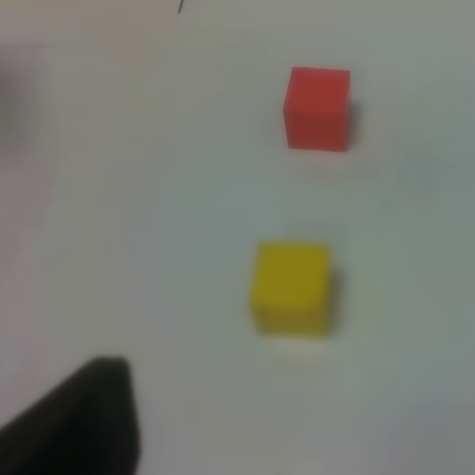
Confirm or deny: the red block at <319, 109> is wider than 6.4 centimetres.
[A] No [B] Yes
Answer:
A
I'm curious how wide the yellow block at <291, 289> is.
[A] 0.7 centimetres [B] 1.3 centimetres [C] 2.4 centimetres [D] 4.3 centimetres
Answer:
D
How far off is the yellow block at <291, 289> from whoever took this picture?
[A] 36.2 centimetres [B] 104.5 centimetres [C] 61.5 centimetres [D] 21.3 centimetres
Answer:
A
